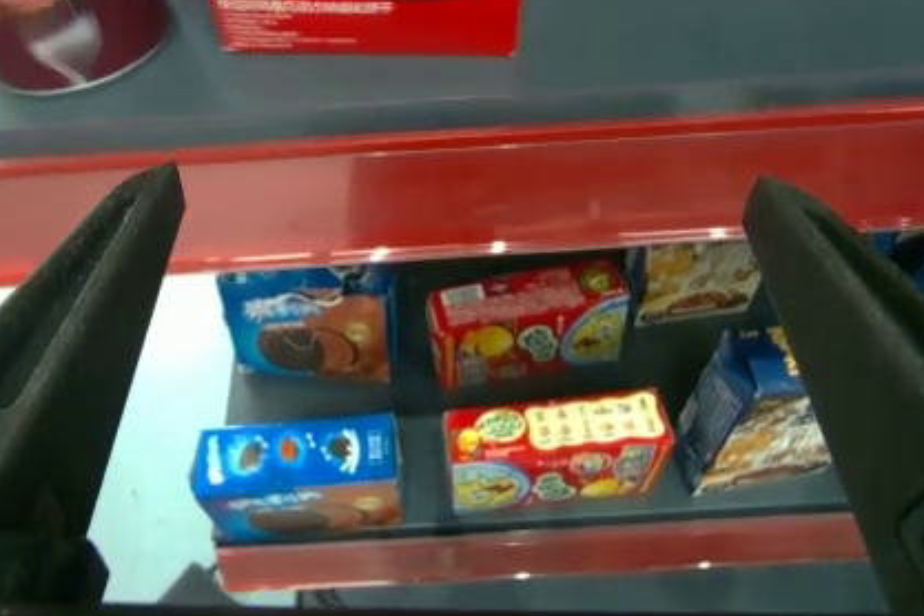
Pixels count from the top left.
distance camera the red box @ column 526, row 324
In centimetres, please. About 51.8 centimetres.
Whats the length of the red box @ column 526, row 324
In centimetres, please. About 14.1 centimetres.
